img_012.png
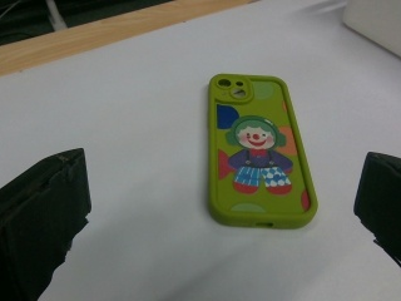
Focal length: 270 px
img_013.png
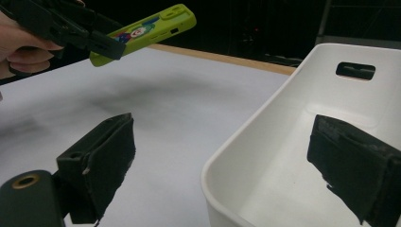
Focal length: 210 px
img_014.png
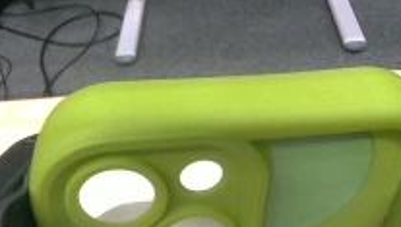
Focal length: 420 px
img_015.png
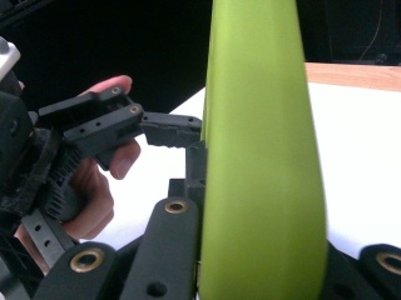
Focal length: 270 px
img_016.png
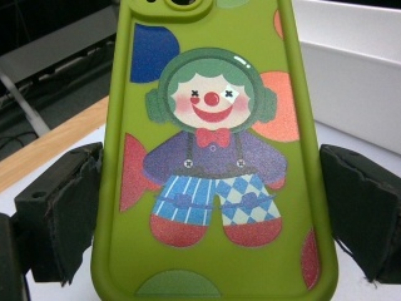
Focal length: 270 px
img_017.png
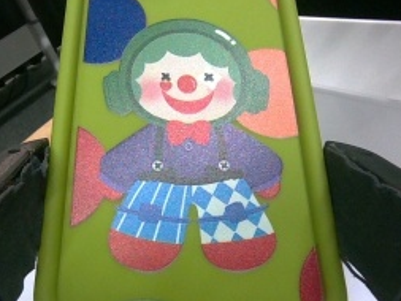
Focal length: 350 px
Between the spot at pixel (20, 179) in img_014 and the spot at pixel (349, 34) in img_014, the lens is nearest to the spot at pixel (20, 179) in img_014.
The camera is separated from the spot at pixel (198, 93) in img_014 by 7.1 centimetres.
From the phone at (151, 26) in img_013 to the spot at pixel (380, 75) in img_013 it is 29.9 centimetres.
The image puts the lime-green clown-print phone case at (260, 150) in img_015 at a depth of 5.3 centimetres.
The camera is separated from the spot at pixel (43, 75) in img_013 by 49.6 centimetres.
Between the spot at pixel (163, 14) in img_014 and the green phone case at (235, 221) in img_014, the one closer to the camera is the green phone case at (235, 221) in img_014.
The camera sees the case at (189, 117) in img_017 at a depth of 9.2 centimetres.
